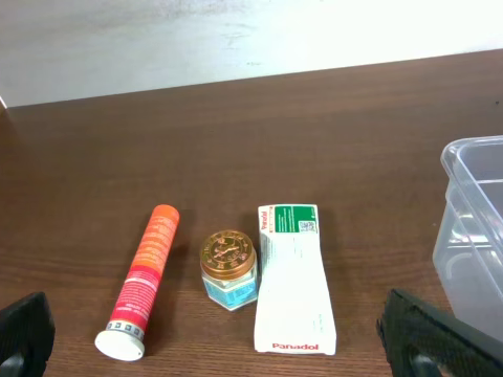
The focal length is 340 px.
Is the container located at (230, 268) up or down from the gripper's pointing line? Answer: Down
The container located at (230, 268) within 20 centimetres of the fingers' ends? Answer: Yes
